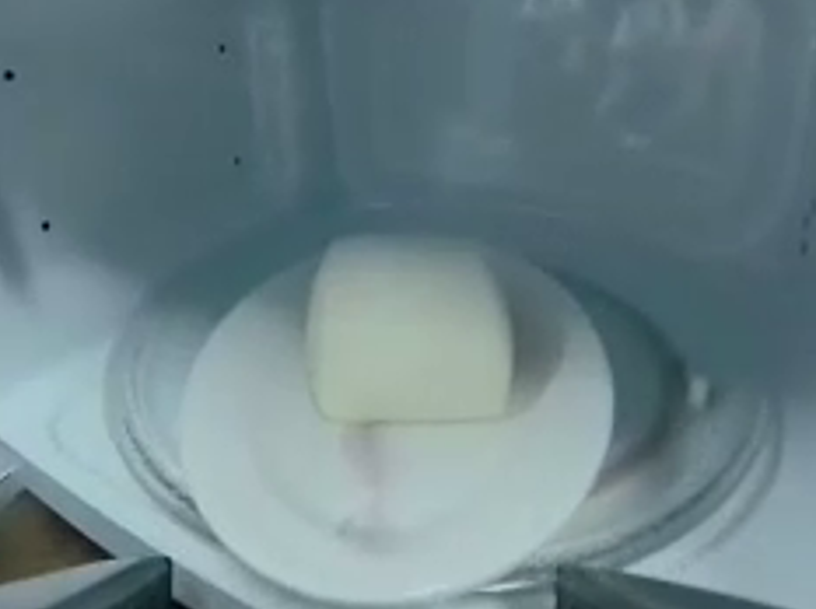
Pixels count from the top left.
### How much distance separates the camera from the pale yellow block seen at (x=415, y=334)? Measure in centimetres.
Its depth is about 14.5 centimetres.

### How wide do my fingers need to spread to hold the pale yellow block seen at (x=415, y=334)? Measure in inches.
It's about 2.3 inches across.

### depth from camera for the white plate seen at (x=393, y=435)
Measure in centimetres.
The white plate seen at (x=393, y=435) sits about 14.7 centimetres away.

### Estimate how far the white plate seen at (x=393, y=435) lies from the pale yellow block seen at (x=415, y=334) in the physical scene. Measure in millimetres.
It comes to 29 millimetres.

